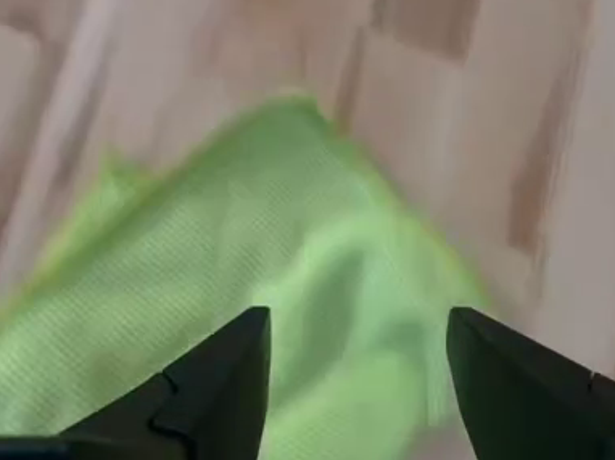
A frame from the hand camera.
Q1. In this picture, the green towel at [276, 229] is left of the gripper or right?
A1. left

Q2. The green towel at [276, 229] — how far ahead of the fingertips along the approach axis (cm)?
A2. 6.9 cm

